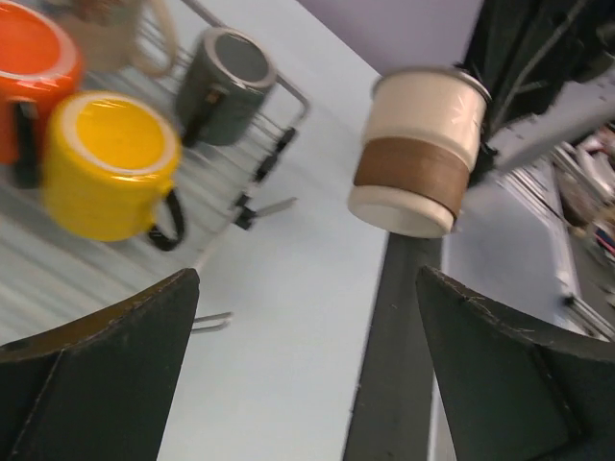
> If the tall beige mug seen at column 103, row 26 and the dark grey cup seen at column 232, row 76 swapped places, which one would move rightward in the picture, the tall beige mug or the dark grey cup seen at column 232, row 76?
The tall beige mug
> As the camera sees it, are both 'the gripper isn't right of the orange-red cup seen at column 41, row 62' and 'the orange-red cup seen at column 41, row 62 isn't left of the gripper' true?
No
> Coming at the dark grey cup seen at column 232, row 76 from the same side as the tall beige mug: is that the left or right in the camera image?
Left
> In a Cartesian frame with y pointing up over the image, would subtracting the y of the tall beige mug from the y of the yellow cup seen at column 111, row 151 give a positive or negative number?
Negative
> If your eyes travel down the frame, which of the orange-red cup seen at column 41, row 62 or the yellow cup seen at column 111, row 151 is the final one they meet?
The yellow cup
